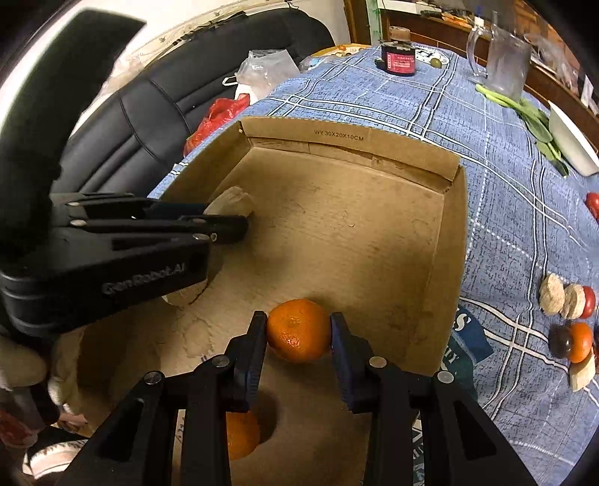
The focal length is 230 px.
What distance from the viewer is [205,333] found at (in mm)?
137

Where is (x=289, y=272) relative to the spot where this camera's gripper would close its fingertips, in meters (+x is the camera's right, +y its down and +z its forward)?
(-0.005, -0.027, 0.018)

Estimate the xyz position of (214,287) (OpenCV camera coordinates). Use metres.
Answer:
(-0.056, 0.021, 0.152)

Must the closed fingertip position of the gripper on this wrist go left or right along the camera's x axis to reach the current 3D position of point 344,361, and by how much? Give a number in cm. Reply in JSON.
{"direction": "right", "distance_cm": 1.7}

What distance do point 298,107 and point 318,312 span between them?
24.6cm

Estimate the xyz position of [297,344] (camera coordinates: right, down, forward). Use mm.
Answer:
(0, 40, 101)

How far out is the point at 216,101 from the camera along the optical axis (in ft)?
1.653

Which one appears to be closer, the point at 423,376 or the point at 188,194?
the point at 423,376

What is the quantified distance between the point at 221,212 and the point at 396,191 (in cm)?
13.1

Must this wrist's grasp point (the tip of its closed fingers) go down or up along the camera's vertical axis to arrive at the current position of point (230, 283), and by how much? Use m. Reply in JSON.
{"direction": "up", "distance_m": 0.019}

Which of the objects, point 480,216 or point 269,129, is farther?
point 269,129

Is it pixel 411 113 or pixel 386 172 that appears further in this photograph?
pixel 411 113

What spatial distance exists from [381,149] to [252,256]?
127 mm

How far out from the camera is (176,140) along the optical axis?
0.746m

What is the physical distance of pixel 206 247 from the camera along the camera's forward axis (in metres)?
0.081

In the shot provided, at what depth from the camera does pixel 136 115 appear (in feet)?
2.014

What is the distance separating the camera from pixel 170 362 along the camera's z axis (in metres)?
0.132

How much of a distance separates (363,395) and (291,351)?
0.151 feet

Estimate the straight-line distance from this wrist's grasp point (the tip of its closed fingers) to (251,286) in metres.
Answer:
0.040

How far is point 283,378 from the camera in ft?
0.389

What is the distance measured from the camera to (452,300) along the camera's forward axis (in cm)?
9.1

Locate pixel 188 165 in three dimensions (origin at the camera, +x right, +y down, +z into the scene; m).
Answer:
(-0.092, -0.080, 0.171)

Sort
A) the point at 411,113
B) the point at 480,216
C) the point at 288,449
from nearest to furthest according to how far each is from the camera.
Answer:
the point at 288,449 → the point at 480,216 → the point at 411,113

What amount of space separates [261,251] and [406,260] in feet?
0.321

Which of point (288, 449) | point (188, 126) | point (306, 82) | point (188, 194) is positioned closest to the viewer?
point (288, 449)

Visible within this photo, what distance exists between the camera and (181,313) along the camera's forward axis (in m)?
0.147

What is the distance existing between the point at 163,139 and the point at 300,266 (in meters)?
0.917
